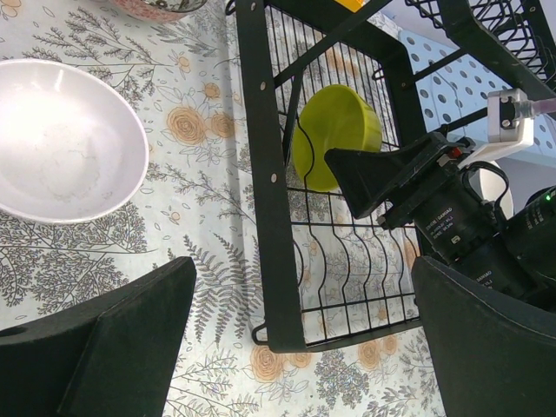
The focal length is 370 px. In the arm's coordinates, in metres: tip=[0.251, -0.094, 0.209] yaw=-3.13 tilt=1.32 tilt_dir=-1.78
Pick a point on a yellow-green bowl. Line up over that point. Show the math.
Yellow-green bowl: at (338, 119)
Where the gripper would land: (139, 305)
Gap right in the picture ≈ 0.153 m
Gap up in the picture ≈ 0.205 m
Picture right, in the arm's axes = (cos(yaw), sin(yaw)) = (cos(-3.13), sin(-3.13)) = (-1.000, -0.012)
Picture up, in the arm's axes = (-sin(yaw), cos(yaw)) = (0.012, -1.000)
Move = gap right * picture right + gap up * picture up = 0.153 * (-1.000, -0.012) + 0.205 * (0.012, -1.000) = (-0.151, -0.207) m
Target = tip + move = (0.251, -0.094) + (-0.151, -0.207) = (0.100, -0.301) m
Distance to move = sqrt((-0.151)^2 + (-0.207)^2) = 0.256 m
Already lined up (within 0.02 m)? 0.256 >= 0.02, so no
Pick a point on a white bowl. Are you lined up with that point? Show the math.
White bowl: at (44, 142)
Where the gripper would land: (139, 305)
Gap right in the picture ≈ -0.088 m
Gap up in the picture ≈ 0.109 m
Picture right, in the arm's axes = (cos(yaw), sin(yaw)) = (cos(-3.13), sin(-3.13)) = (-1.000, -0.012)
Picture up, in the arm's axes = (-sin(yaw), cos(yaw)) = (0.012, -1.000)
Move = gap right * picture right + gap up * picture up = -0.088 * (-1.000, -0.012) + 0.109 * (0.012, -1.000) = (0.089, -0.108) m
Target = tip + move = (0.251, -0.094) + (0.089, -0.108) = (0.340, -0.202) m
Distance to move = sqrt(0.089^2 + (-0.108)^2) = 0.140 m
Lined up (within 0.02 m)? 0.140 >= 0.02, so no
